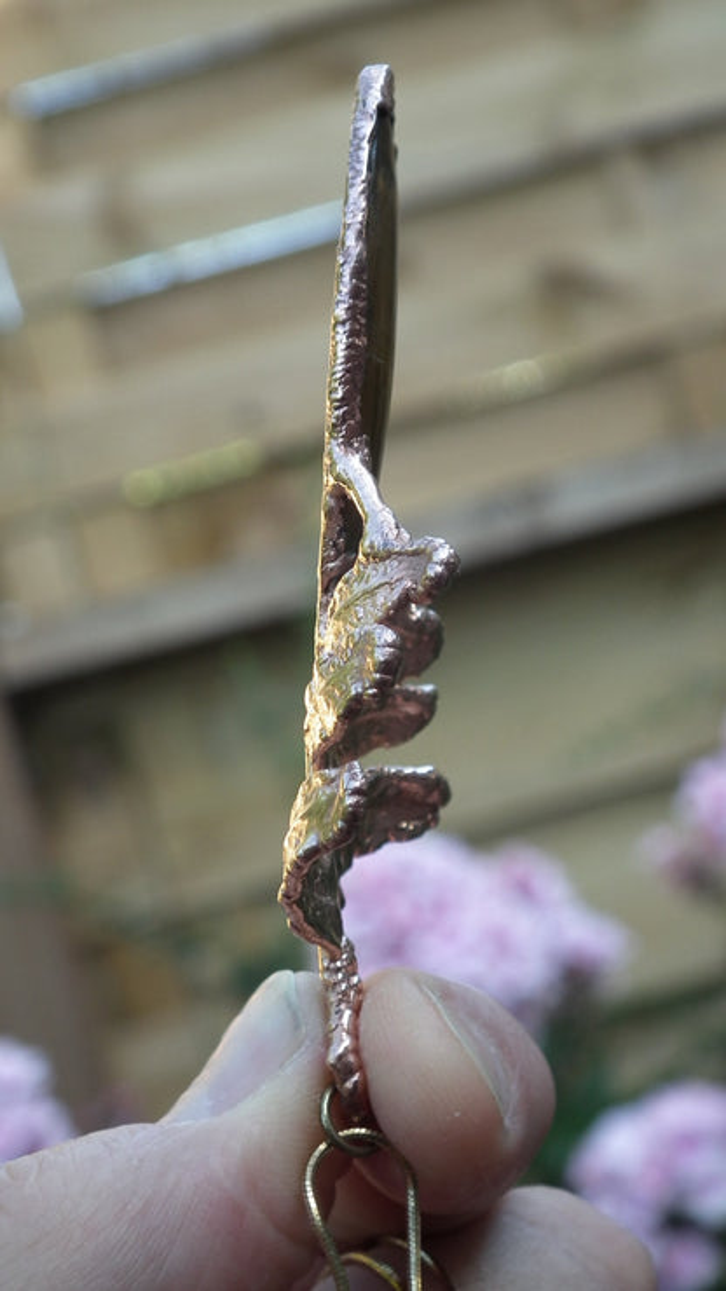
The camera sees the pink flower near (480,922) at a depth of 0.473 m.
